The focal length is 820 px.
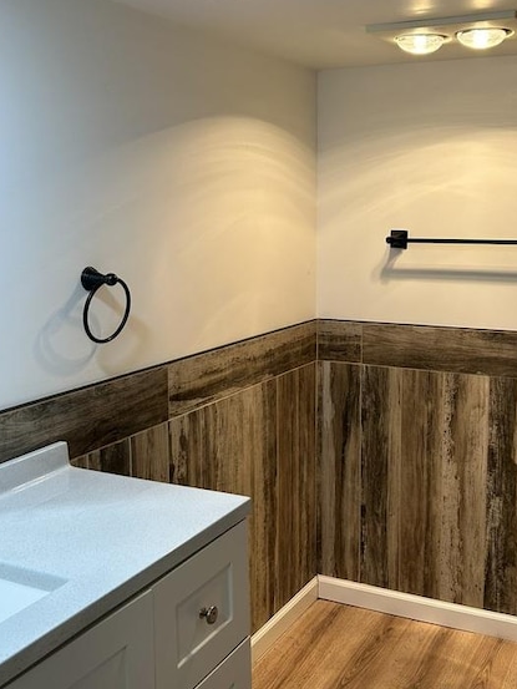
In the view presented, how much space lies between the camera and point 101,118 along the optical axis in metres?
2.15

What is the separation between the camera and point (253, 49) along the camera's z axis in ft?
9.00

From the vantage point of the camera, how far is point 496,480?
9.99 ft

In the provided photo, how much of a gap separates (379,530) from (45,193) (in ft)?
6.54

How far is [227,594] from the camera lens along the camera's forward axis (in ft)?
6.00

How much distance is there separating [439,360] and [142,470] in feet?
4.20

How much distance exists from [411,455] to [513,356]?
1.85 ft

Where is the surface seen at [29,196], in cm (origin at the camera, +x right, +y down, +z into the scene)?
(-54, -35, 196)

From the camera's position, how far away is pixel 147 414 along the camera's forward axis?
93.6 inches

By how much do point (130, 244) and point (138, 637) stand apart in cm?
111

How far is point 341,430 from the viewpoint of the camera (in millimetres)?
3316

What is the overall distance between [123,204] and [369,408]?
1.43m

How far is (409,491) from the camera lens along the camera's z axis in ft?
10.6

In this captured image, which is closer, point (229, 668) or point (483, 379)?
point (229, 668)

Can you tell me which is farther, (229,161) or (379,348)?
(379,348)

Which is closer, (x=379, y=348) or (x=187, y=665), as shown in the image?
(x=187, y=665)

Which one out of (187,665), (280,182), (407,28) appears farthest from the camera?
(280,182)

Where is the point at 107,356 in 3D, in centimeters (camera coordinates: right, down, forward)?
(-40, 3, 223)

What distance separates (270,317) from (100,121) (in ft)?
3.54

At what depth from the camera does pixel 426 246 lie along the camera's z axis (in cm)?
307

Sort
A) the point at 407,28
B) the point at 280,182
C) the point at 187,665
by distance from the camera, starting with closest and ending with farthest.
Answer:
the point at 187,665, the point at 407,28, the point at 280,182

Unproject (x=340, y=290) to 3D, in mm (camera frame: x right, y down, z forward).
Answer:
(331, -216, 3267)

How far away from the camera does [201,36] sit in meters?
2.49
